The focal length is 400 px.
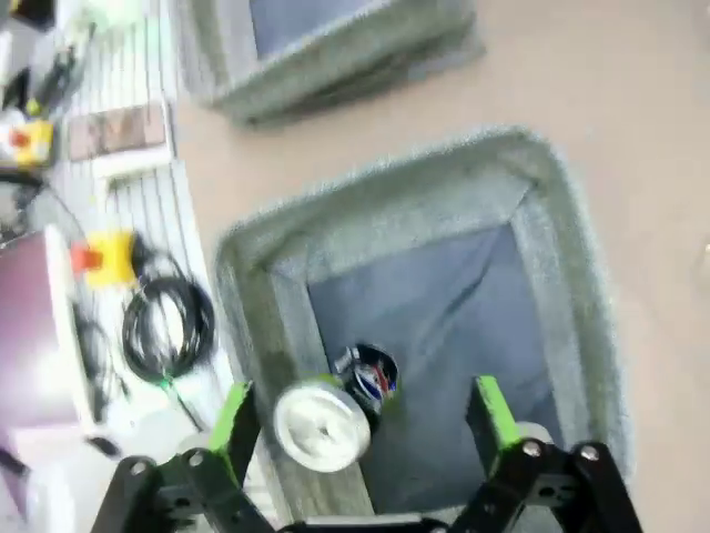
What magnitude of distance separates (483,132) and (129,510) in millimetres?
215

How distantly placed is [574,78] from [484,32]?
0.269 ft

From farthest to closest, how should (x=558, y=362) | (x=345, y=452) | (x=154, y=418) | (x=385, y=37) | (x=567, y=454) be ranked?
1. (x=154, y=418)
2. (x=558, y=362)
3. (x=385, y=37)
4. (x=345, y=452)
5. (x=567, y=454)

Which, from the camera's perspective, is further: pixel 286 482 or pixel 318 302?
pixel 318 302

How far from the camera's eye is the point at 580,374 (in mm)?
245

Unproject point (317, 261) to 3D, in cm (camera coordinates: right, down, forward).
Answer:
(-2.9, -1.0, 30.2)

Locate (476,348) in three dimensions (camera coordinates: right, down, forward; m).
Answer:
(0.087, 0.052, 0.275)

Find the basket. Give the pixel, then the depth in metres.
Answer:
(377, 205), 0.279 metres

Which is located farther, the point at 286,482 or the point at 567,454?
the point at 286,482

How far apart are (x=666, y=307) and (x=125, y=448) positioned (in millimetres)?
547

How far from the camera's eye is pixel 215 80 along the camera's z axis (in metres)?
0.292

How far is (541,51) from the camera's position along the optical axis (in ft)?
0.865

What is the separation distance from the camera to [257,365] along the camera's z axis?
0.256m

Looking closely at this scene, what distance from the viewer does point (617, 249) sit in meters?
0.253

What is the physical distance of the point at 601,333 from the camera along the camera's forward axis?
197 millimetres

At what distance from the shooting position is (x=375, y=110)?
0.985 ft

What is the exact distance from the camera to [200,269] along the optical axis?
0.502 meters

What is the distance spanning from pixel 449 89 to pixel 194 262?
1.262 ft
